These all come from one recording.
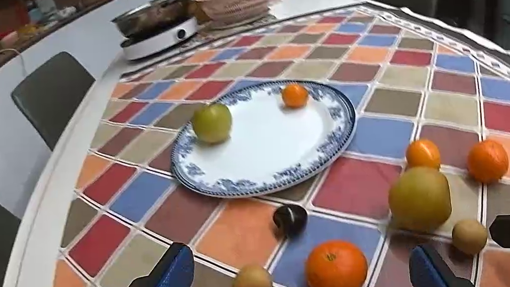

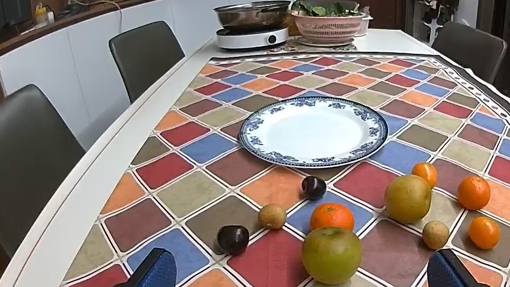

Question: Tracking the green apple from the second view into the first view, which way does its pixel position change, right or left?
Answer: left

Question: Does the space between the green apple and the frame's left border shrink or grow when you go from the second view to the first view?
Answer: shrink

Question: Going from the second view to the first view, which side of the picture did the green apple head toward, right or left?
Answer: left

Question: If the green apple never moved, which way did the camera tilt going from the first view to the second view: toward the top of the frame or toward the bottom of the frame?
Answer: toward the top of the frame

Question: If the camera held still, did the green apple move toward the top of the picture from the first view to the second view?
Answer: no

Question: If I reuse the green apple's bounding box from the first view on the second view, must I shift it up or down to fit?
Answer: down

